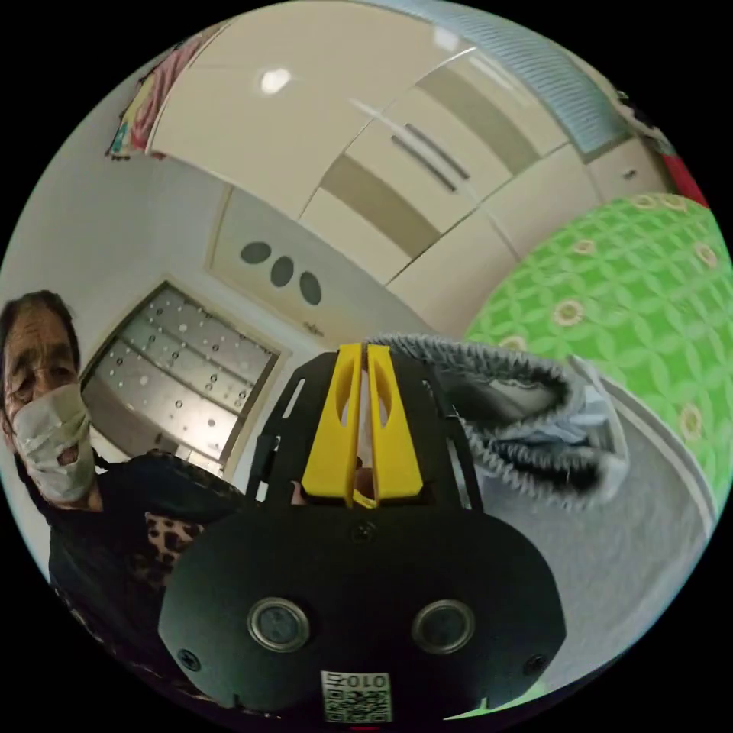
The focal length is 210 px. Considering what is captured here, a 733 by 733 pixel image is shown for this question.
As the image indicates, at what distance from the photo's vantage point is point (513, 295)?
43.3 cm

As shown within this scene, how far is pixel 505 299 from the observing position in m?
0.46
